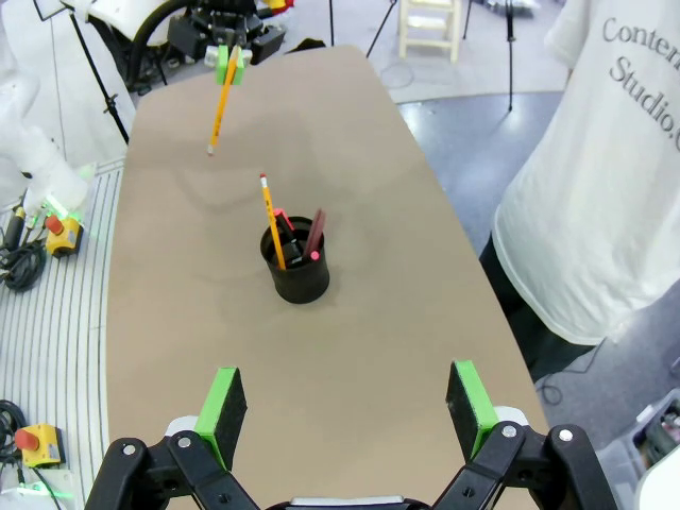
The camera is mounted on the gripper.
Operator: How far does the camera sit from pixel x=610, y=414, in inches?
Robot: 47.7 inches
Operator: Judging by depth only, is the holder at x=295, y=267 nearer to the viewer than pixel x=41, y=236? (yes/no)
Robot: Yes
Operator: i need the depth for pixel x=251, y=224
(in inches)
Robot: 24.6 inches
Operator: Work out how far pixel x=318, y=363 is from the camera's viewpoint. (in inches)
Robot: 19.7 inches
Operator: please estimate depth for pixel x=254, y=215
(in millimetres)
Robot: 636 millimetres
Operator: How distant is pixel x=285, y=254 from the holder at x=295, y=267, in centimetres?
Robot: 2.4 centimetres
